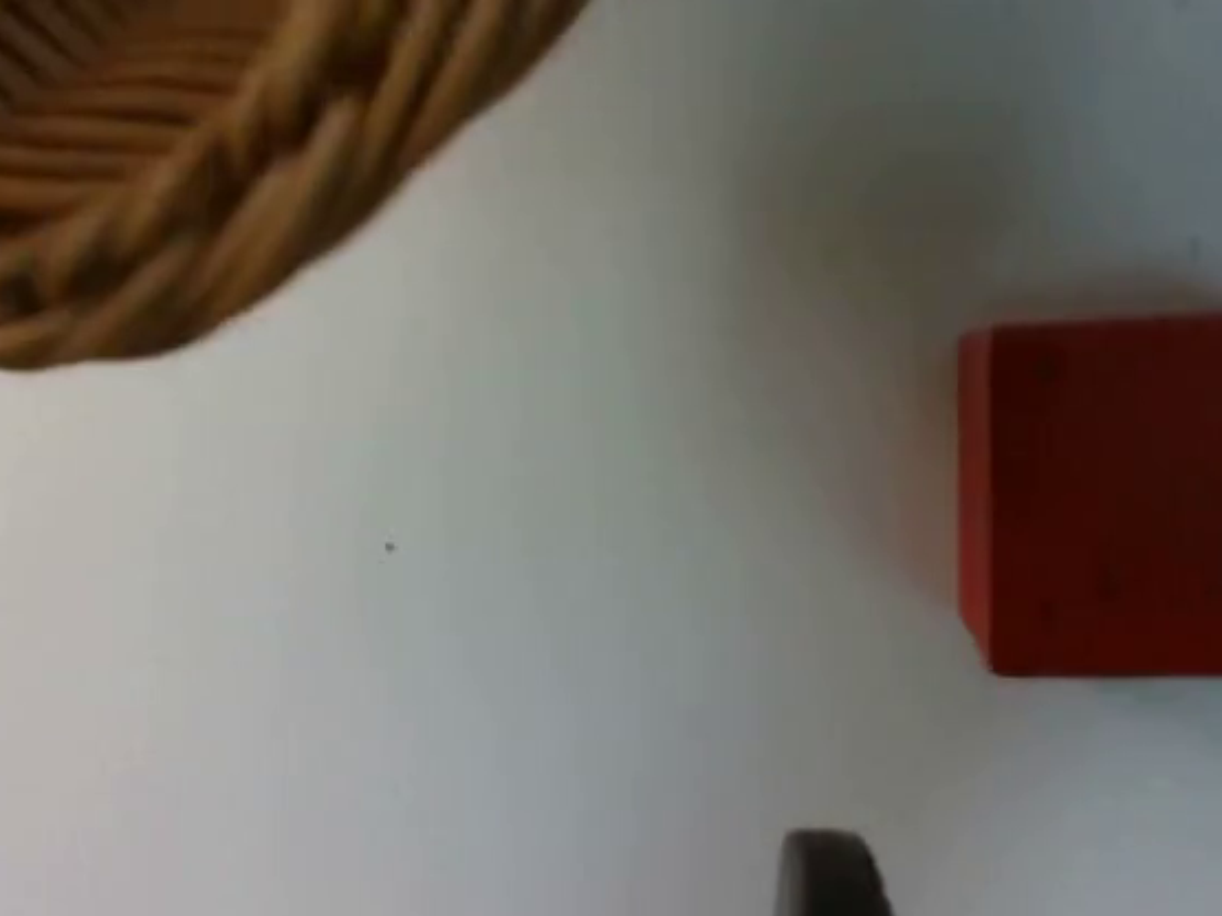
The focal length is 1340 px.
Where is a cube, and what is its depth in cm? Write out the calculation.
Pixel: (1135, 496)
Edge pixels: (1133, 318), (1133, 674)
Size in pixels = 674 - 318 = 356 px
Physical size ≈ 4.7 cm
Distance = focal length · physical size / size in pixels = 1340 · 4.7 / 356 = 17.7 cm
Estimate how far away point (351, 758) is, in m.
0.25
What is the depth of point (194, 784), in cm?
26.0
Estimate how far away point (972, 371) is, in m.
0.20
